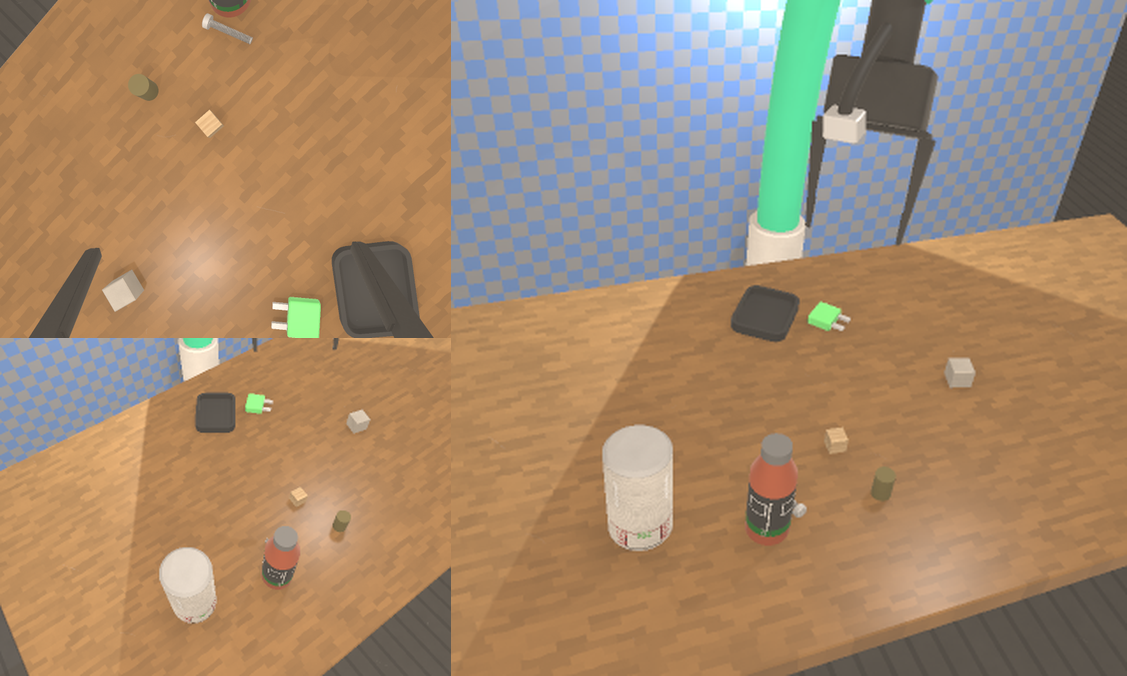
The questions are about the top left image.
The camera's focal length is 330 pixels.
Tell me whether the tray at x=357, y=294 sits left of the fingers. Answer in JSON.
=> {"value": false}
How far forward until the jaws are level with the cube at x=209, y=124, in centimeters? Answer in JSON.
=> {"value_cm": 22.9}
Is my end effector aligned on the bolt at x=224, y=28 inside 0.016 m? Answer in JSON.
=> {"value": false}
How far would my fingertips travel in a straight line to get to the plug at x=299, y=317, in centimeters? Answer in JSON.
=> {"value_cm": 27.1}
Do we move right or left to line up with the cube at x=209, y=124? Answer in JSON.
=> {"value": "left"}
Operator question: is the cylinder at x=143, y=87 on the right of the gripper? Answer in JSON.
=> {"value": false}
